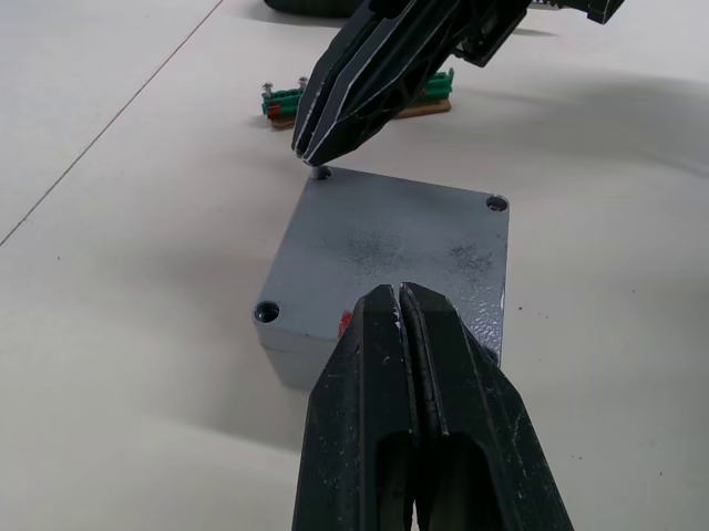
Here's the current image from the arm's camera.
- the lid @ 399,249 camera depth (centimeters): 13.4
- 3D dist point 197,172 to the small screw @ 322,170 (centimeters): 10.9
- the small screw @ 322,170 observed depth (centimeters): 14.8
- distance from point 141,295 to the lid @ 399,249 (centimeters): 11.6
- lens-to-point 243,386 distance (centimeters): 15.6
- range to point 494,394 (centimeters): 6.2
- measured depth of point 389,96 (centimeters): 14.3
